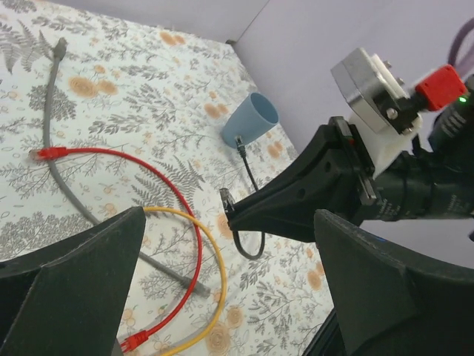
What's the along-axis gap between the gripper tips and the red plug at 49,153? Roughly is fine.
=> Roughly 0.16 m.
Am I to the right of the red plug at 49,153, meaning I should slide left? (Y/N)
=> Y
